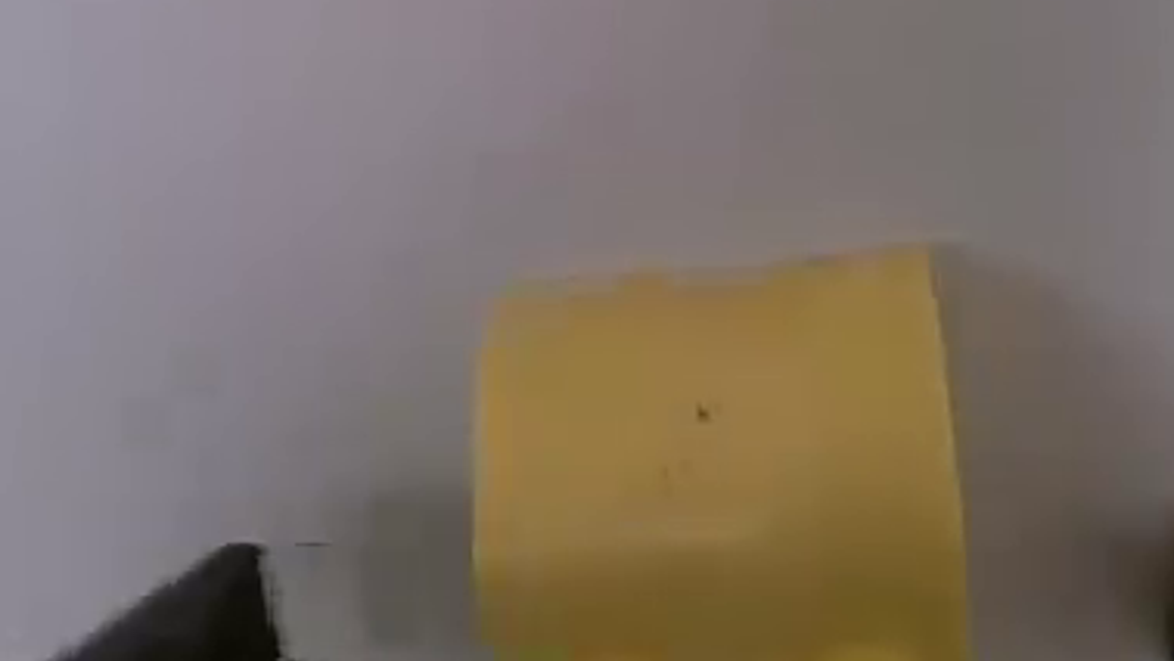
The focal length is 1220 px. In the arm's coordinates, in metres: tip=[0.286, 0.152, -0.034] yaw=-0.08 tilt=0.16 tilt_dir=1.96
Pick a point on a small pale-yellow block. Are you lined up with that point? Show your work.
Small pale-yellow block: at (725, 476)
Spot straight below the gripper: (730, 609)
Error right in the picture ≈ 0.000 m
Error up in the picture ≈ 0.022 m
Picture right, in the arm's axes = (cos(yaw), sin(yaw)) = (cos(-0.08), sin(-0.08)) = (0.997, -0.080)
Picture up, in the arm's axes = (-sin(yaw), cos(yaw)) = (0.080, 0.997)
Move = error right · picture right + error up · picture up = 0.000 · (0.997, -0.080) + 0.022 · (0.080, 0.997) = (0.002, 0.022) m
New position = tip + move = (0.286, 0.152) + (0.002, 0.022) = (0.288, 0.174) m
Length of the move = √(0.002² + 0.022²) = 0.022 m
Lined up (within 0.02 m)? 0.022 ≥ 0.02, so no
